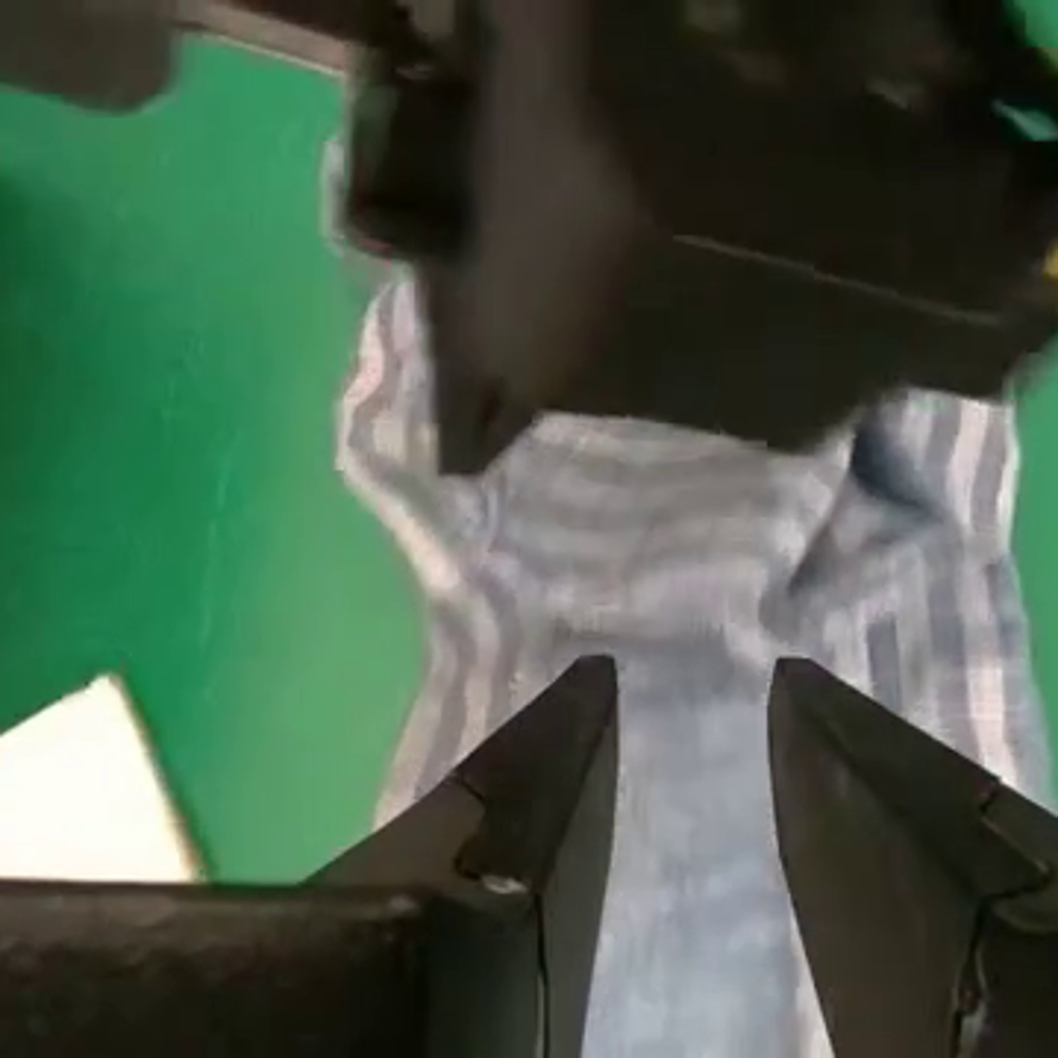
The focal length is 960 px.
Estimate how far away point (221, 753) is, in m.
0.286
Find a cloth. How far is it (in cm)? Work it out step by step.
Position in the image: (653, 545)
Edge pixels: (424, 687), (1023, 626)
Size in pixels = √((1023 - 424)² + (687 - 626)²) = 602 px
Actual size ≈ 15.6 cm
Depth = focal length × actual size / size in pixels = 960 × 15.6 / 602 = 24.9 cm
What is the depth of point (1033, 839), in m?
0.065
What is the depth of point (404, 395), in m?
0.264
